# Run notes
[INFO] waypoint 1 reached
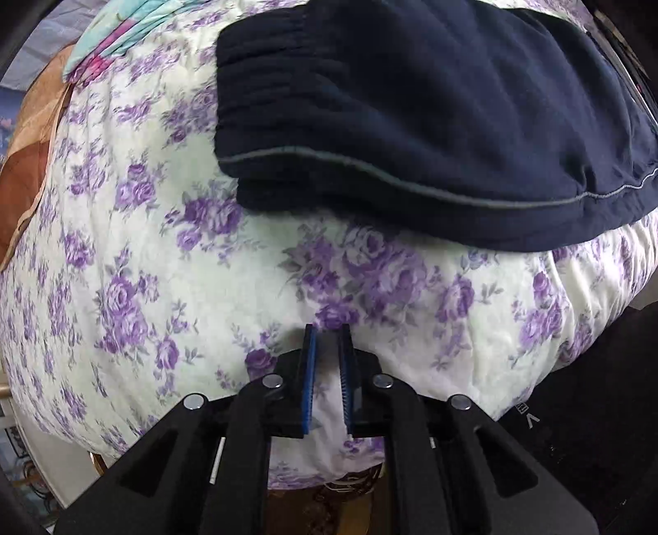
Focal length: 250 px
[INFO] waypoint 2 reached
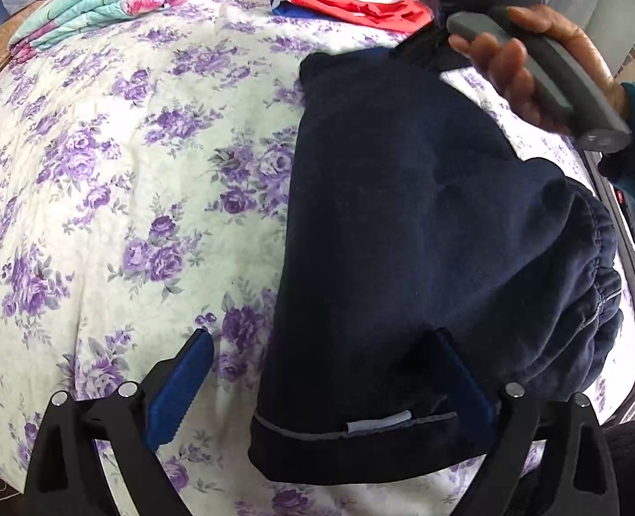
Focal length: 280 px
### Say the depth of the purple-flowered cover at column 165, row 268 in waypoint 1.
12.9 centimeters

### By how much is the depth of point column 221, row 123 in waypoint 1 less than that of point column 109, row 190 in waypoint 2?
4.3 centimeters

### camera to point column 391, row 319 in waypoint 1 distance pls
11.3 centimeters

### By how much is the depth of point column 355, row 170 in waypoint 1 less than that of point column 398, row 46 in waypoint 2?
7.6 centimeters

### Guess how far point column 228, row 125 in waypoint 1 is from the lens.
9.1 centimeters

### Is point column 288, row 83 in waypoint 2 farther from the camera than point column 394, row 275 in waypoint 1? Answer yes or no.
Yes

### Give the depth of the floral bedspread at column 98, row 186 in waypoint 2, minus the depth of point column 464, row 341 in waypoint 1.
2.6 centimeters

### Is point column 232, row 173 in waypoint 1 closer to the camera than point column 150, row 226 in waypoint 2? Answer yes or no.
Yes

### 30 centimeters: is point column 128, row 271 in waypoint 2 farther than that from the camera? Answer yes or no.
No

